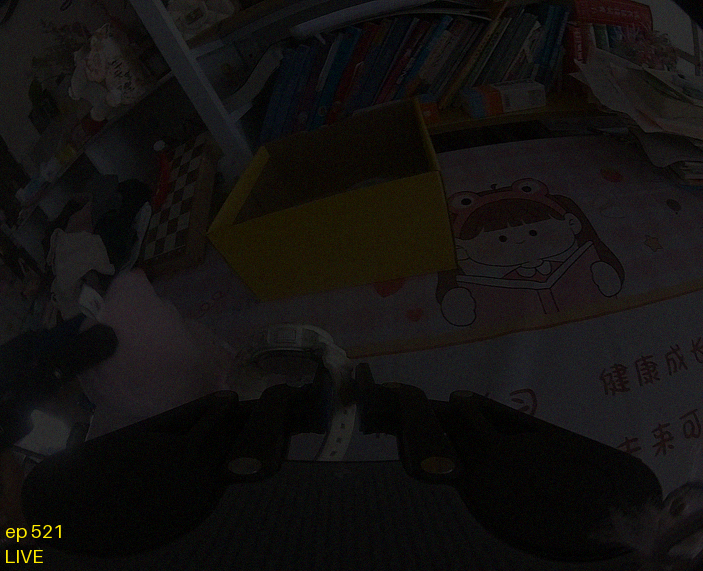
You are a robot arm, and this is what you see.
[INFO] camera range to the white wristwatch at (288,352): 141 mm
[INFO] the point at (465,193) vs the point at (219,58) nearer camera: The point at (465,193)
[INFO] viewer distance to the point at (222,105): 471 mm
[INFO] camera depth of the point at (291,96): 523 mm
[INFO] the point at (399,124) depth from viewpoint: 405 mm
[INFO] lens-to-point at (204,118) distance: 473 mm
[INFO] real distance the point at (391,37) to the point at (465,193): 301 mm
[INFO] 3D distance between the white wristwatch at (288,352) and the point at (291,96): 546 mm
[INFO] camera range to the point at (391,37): 416 mm
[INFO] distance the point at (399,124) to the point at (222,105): 304 mm
